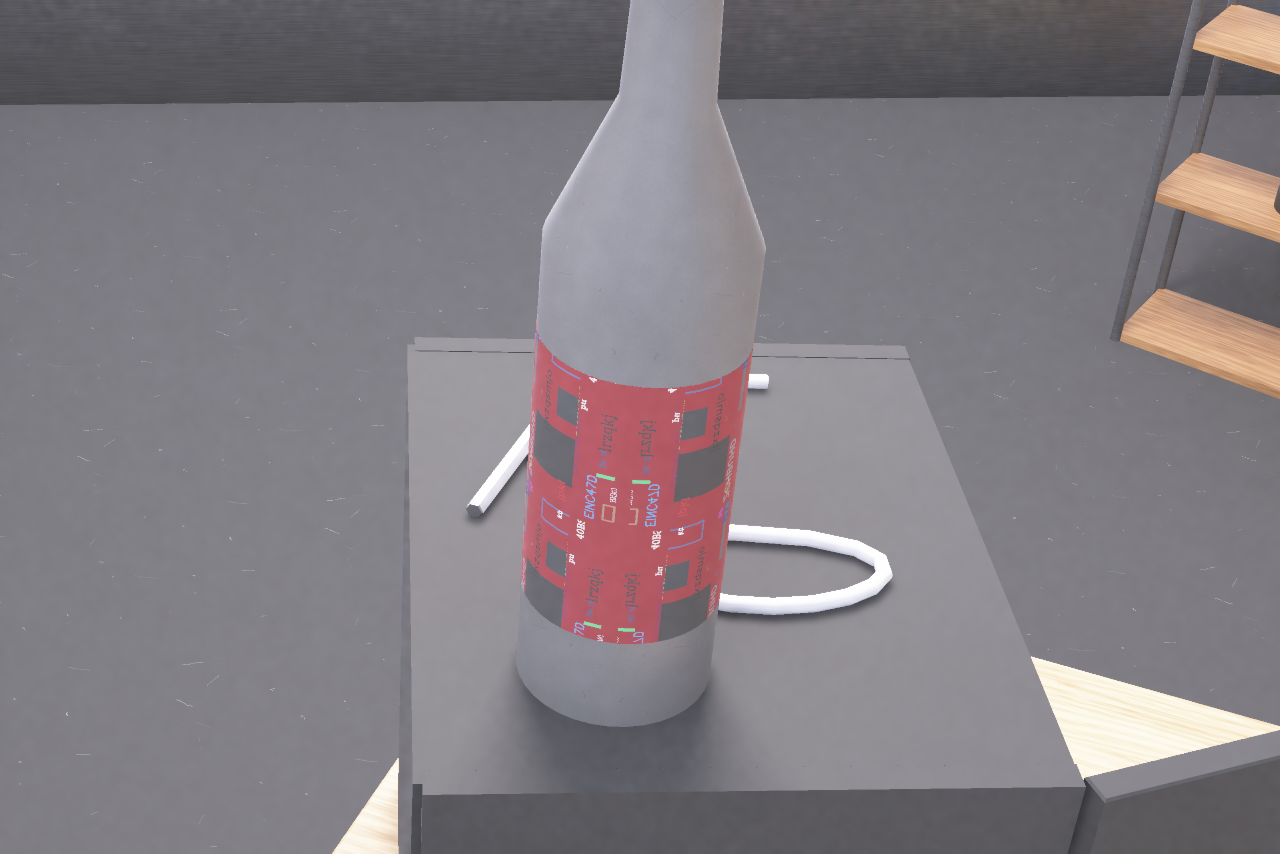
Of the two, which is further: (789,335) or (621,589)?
(789,335)

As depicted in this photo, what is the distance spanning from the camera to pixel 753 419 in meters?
0.93

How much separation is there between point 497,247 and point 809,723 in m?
2.24

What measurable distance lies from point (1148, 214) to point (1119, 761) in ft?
5.55

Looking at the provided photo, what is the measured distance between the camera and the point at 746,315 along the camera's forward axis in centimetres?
66.7

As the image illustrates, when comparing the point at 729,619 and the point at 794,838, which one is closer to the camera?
the point at 794,838

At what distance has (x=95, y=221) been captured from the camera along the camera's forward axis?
2.91 meters

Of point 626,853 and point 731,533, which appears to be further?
point 731,533

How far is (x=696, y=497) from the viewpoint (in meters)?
0.69

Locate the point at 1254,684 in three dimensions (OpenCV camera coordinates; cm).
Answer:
(68.9, 28.9, 223.0)

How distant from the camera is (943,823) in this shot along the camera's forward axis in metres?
0.74

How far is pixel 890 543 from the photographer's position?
2.809 ft

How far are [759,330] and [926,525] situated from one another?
194.0 cm

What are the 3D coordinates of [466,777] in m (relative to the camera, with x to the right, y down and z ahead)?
(-0.062, 0.126, 0.714)

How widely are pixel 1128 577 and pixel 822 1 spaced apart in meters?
1.39

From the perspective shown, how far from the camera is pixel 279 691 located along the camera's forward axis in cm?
208.7

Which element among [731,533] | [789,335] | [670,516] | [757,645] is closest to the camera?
[670,516]

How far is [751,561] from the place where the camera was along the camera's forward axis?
0.84 meters

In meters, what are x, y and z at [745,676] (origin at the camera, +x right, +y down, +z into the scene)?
(0.041, 0.097, 0.774)

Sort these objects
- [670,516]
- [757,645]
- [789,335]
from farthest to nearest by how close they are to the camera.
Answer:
[789,335] → [757,645] → [670,516]

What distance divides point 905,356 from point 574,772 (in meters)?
0.35

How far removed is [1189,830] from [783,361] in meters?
0.32

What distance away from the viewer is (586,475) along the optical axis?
686 millimetres
